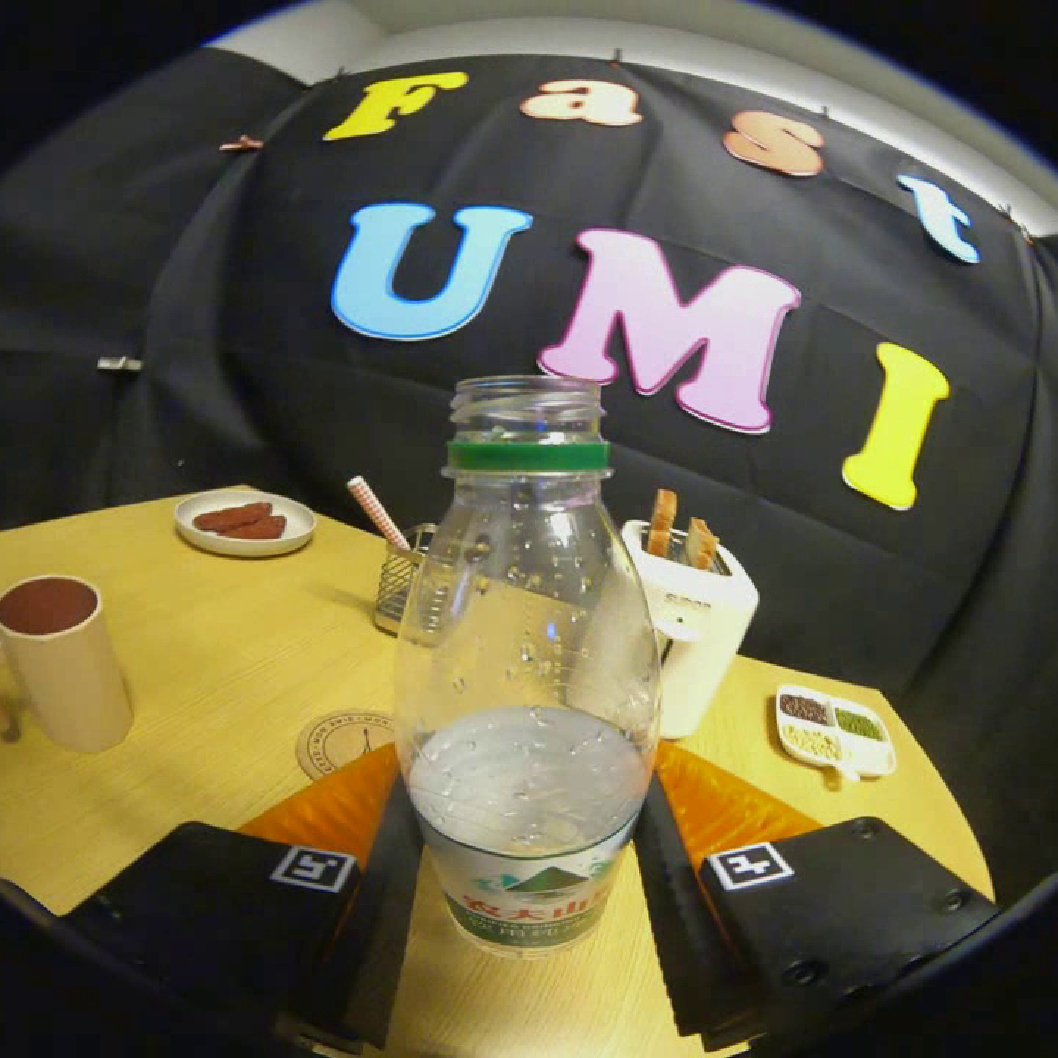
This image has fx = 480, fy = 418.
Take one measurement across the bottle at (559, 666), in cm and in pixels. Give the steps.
True size ≈ 5.7 cm
Opposite edges: (396, 666), (657, 666)
Size in pixels = 657 − 396 = 261 px
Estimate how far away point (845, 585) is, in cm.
65.2
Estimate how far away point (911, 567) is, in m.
0.63
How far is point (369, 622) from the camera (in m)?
0.49
